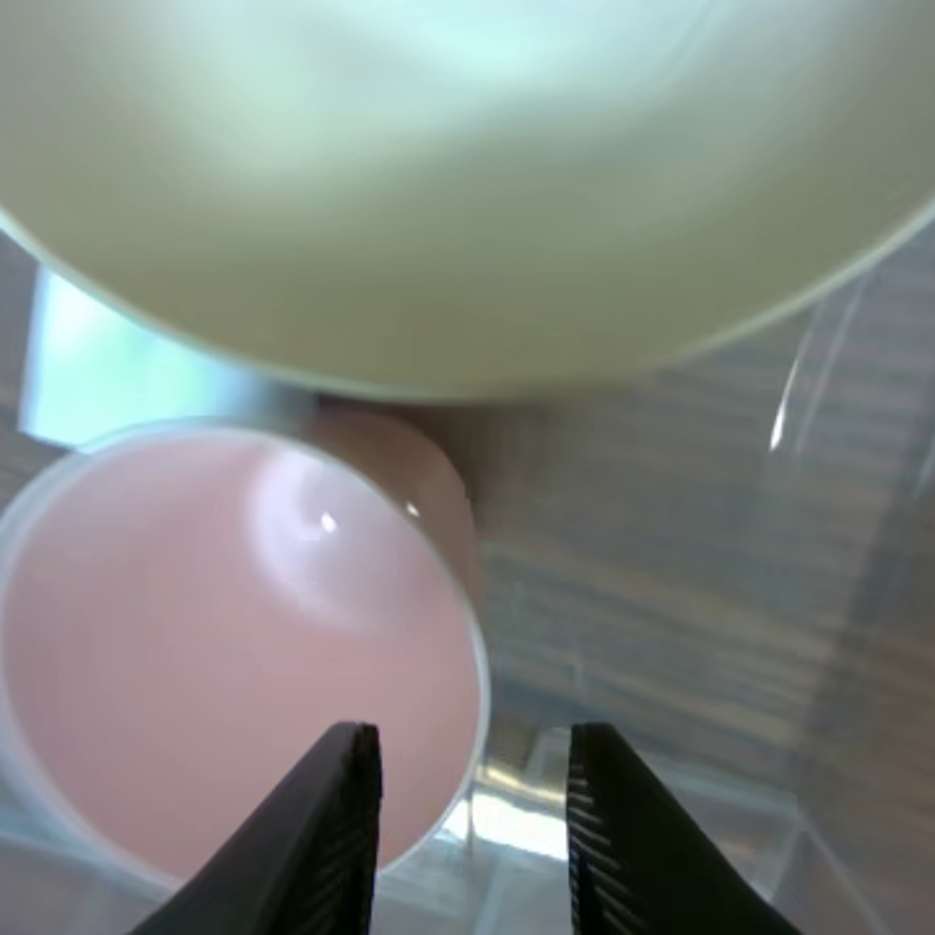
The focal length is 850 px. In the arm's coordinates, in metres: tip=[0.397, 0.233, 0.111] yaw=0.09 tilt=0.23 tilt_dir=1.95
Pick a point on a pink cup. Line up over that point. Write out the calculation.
Pink cup: pixel (224, 596)
Spot straight below the gripper: (490, 512)
Gap right in the picture ≈ -0.057 m
Gap up in the picture ≈ -0.014 m
Picture right, in the arm's axes = (cos(yaw), sin(yaw)) = (cos(0.09), sin(0.09)) = (0.996, 0.090)
Picture up, in the arm's axes = (-sin(yaw), cos(yaw)) = (-0.090, 0.996)
Move = gap right · picture right + gap up · picture up = -0.057 · (0.996, 0.090) + (-0.014) · (-0.090, 0.996) = (-0.056, -0.019) m
Goal = tip + move = (0.397, 0.233) + (-0.056, -0.019) = (0.341, 0.214) m
Distance to move = √((-0.056)² + (-0.019)²) = 0.059 m
Already lined up (within 0.02 m)? 0.059 ≥ 0.02, so no
